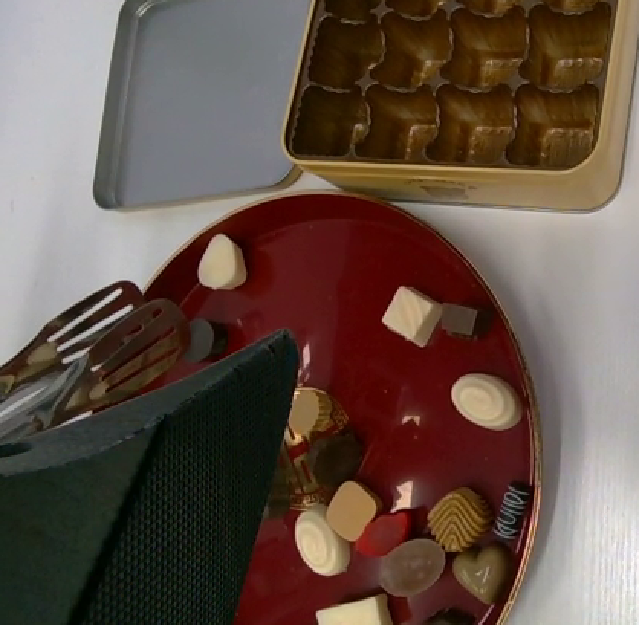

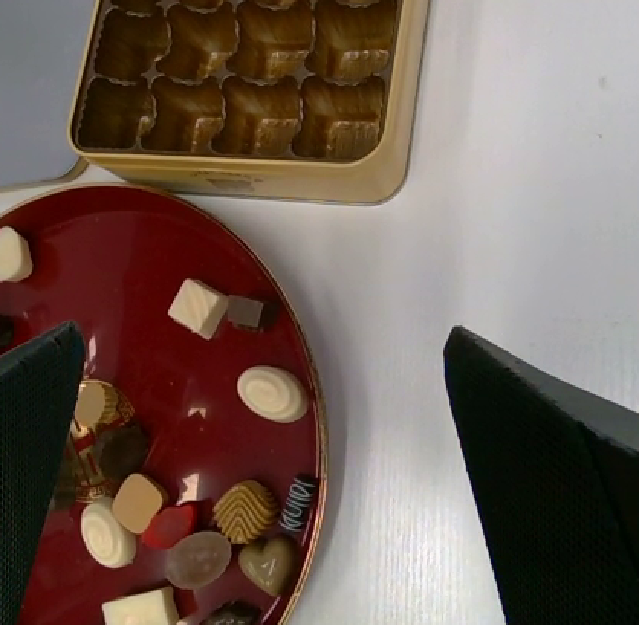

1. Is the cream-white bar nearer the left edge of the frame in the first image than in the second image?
No.
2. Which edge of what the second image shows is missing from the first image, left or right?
Right.
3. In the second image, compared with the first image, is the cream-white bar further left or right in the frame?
Left.
